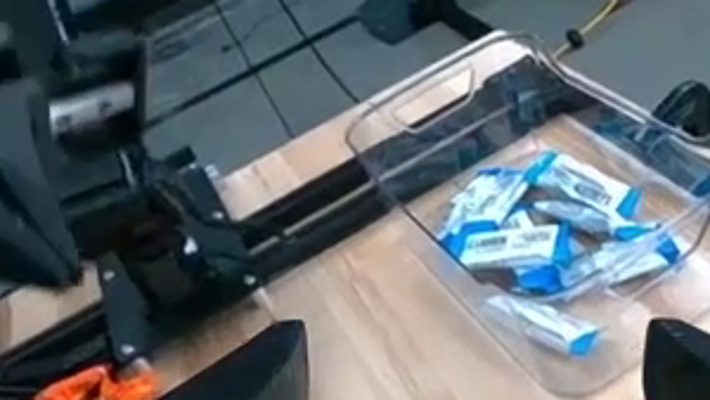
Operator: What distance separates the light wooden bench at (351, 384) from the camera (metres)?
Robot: about 0.525 metres
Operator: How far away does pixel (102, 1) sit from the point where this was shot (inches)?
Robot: about 37.2 inches
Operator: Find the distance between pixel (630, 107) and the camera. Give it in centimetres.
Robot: about 62.3 centimetres
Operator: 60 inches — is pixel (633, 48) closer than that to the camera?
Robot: no
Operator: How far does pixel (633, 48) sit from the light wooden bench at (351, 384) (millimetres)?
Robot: about 2072 millimetres
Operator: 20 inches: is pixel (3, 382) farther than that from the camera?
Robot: yes
